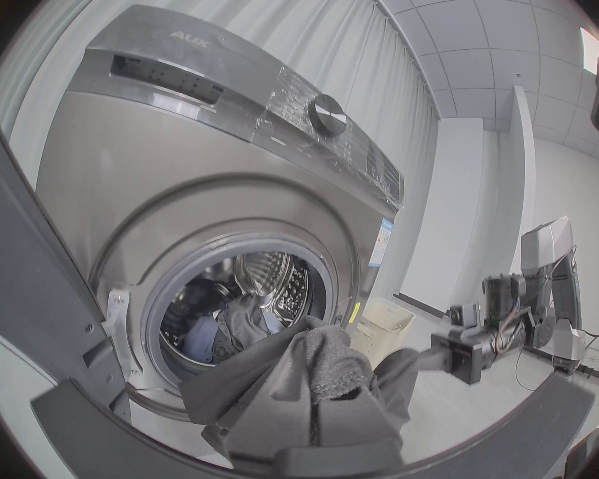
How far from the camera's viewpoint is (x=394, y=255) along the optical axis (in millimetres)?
1722

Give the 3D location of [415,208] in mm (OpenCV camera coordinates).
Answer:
(1357, -371, 1807)

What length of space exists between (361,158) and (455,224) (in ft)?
7.81

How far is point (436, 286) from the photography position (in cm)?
181.8

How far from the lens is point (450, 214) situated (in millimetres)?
1799

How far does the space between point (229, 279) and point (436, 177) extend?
2738mm

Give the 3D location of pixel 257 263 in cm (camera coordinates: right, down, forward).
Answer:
(-13.9, 8.1, 57.5)

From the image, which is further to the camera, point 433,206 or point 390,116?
point 433,206

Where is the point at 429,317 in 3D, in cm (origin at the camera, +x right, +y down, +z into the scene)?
(153.5, 94.2, 167.2)

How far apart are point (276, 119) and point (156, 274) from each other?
0.695 feet

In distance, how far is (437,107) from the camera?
1779mm

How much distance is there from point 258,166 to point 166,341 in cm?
31.5

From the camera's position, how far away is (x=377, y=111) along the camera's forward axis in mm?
1046

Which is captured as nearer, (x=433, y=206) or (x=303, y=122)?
(x=303, y=122)

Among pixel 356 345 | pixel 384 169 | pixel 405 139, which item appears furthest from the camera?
pixel 405 139

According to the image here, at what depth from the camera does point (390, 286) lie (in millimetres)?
1925

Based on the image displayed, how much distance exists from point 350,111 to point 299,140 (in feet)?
3.38

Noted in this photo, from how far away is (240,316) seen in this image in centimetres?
39.5

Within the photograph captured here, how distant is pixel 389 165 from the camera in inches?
13.23

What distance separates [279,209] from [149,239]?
15.4 cm

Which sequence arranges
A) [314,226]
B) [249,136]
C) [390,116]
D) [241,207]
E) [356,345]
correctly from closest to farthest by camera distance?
[249,136] < [241,207] < [314,226] < [356,345] < [390,116]

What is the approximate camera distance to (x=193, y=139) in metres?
0.14
